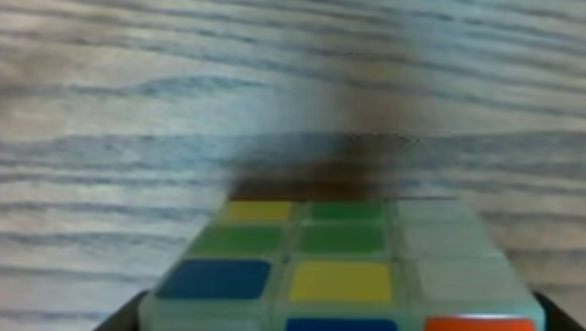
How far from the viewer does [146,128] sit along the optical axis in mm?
136

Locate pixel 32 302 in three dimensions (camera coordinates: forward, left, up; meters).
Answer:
(0.146, 0.063, -0.033)

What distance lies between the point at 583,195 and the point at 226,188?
0.277ft

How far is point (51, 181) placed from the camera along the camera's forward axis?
140 millimetres

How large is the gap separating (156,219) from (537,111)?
0.09 metres

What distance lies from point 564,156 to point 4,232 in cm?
13.5

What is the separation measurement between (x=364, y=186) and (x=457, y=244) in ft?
0.12

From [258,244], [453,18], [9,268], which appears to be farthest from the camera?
[9,268]

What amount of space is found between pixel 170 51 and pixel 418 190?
2.61 inches

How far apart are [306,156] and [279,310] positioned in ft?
0.20

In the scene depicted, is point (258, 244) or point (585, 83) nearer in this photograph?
point (258, 244)

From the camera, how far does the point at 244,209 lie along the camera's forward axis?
12.7 centimetres

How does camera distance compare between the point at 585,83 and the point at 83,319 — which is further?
the point at 83,319

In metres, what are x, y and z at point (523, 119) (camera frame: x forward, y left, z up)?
(0.128, -0.054, 0.011)

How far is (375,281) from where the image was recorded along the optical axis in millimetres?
86

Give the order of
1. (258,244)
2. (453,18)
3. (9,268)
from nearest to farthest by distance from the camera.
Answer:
(258,244) → (453,18) → (9,268)

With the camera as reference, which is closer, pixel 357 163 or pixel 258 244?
pixel 258 244

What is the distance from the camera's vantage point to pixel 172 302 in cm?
8.1

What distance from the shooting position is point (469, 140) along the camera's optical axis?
0.13 metres

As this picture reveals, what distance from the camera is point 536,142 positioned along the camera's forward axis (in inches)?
5.06

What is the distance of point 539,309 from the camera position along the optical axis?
0.08 m

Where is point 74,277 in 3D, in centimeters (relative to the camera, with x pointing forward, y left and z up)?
(14.4, 5.2, -2.7)

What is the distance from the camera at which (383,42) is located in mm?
127
